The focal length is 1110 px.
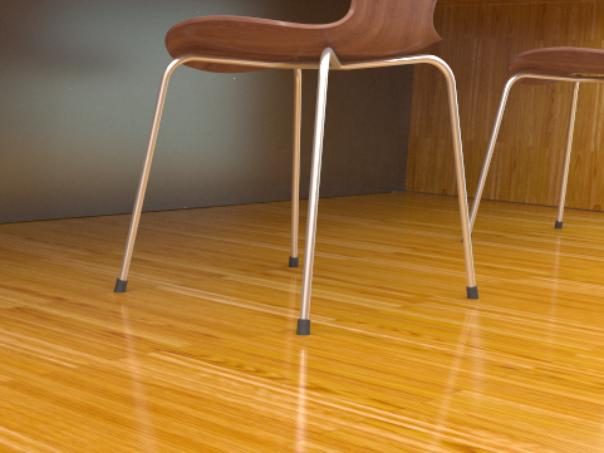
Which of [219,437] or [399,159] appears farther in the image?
[399,159]

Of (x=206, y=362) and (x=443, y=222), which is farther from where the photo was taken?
(x=443, y=222)

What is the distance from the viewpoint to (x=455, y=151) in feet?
5.60

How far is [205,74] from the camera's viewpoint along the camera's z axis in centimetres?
281

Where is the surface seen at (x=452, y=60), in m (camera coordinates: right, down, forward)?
(0.44, -0.49, 3.41)

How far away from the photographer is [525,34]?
326cm

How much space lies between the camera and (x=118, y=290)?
1.66 meters

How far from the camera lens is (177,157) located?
109 inches

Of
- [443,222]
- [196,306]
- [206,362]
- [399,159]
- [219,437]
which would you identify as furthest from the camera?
[399,159]

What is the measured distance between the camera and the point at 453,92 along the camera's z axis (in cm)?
169

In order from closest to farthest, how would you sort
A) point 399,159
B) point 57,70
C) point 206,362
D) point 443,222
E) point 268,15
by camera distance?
point 206,362, point 57,70, point 443,222, point 268,15, point 399,159

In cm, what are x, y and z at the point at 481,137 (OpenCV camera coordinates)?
(52, -26, 336)

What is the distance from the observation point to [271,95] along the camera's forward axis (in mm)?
3012

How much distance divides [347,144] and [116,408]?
229 centimetres

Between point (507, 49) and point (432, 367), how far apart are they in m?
2.15

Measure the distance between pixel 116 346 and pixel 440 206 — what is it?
1922mm

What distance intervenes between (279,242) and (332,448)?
1.31 m

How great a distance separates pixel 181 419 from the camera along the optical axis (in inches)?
40.9

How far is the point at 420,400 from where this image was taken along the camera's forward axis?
3.78 feet

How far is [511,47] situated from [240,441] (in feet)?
8.17

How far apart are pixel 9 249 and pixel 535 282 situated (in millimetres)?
942

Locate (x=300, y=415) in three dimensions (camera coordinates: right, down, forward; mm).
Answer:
(-1, 184, 1073)

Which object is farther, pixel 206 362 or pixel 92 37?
pixel 92 37
